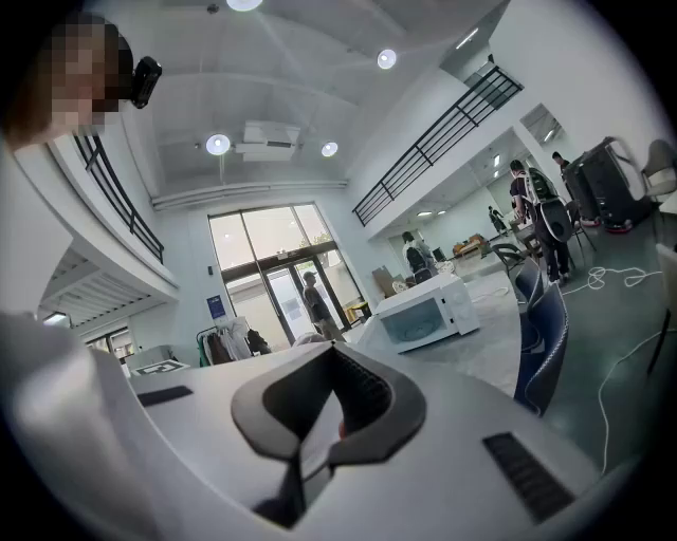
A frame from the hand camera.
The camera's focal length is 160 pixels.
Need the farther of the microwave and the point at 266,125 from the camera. the point at 266,125
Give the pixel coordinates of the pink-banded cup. I'd need a view that shows the pink-banded cup, and this one doesn't.
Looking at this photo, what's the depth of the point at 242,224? approx. 3.93 m
